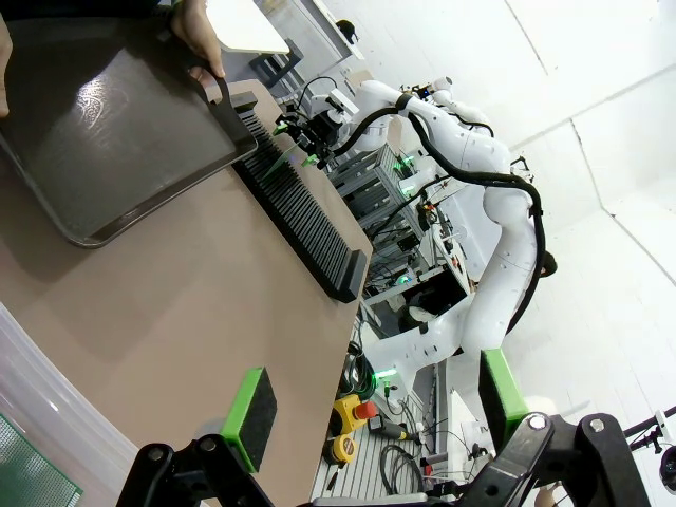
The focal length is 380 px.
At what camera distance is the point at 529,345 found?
9.916 feet

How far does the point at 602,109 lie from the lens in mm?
3250

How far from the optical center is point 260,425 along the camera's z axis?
117 millimetres

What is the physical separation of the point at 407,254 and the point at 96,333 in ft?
8.470

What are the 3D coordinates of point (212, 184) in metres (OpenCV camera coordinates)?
(-0.211, -0.126, 0.616)

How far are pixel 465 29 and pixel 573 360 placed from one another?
3.218 m

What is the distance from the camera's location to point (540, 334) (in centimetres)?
305.0

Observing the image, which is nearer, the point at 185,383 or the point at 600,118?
the point at 185,383

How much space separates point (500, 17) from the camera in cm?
305.8

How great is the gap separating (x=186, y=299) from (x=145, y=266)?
0.227 feet

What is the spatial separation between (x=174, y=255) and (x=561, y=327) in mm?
3317

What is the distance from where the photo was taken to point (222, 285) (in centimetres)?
53.7

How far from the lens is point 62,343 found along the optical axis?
295 mm

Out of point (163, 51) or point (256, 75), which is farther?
point (256, 75)

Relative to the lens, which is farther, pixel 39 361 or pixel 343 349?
pixel 343 349

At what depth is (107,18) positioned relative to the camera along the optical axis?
0.426 metres

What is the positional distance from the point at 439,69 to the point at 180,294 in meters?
3.824

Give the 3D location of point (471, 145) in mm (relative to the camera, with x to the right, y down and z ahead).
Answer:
(293, -249, 779)

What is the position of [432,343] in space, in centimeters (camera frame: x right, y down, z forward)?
(24.8, 22.1, 96.6)

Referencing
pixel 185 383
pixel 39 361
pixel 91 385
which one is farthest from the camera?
pixel 185 383

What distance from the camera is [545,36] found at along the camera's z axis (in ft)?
9.953

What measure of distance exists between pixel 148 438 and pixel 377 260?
267.3 centimetres

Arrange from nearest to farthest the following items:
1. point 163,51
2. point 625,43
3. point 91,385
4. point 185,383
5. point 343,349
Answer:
point 91,385, point 185,383, point 163,51, point 343,349, point 625,43
